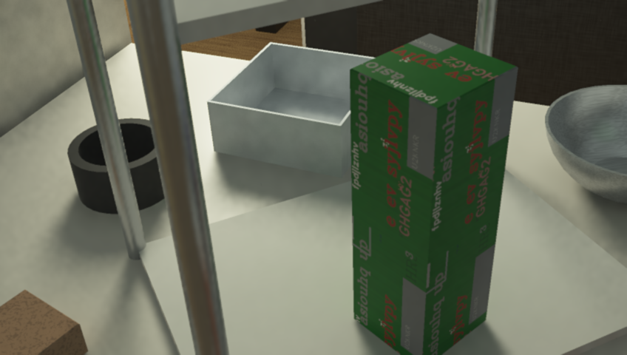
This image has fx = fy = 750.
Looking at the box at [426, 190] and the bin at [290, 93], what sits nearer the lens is the box.
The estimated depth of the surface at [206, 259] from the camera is thirty-four centimetres.
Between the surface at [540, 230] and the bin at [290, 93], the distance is thirty-five centimetres.
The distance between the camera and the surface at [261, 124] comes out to seventy-four centimetres.
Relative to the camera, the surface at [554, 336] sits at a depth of fifty-four centimetres.
